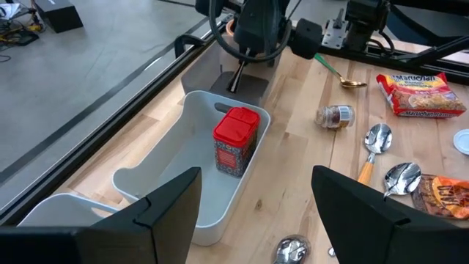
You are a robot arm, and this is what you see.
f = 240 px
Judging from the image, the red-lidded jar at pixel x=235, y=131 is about 10.0 cm long.
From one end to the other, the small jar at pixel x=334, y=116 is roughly 6.5 cm.
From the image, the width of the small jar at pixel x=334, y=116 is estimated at 4.0 cm.
